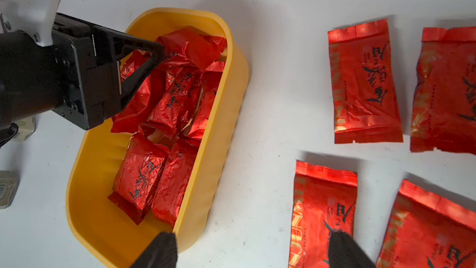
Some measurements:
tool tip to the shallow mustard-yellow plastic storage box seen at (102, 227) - 0.245 m
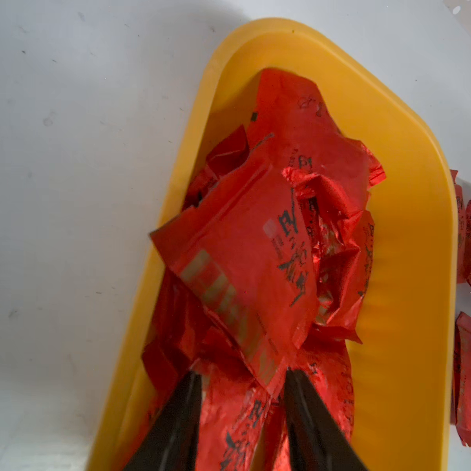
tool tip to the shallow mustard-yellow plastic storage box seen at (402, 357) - 0.111 m
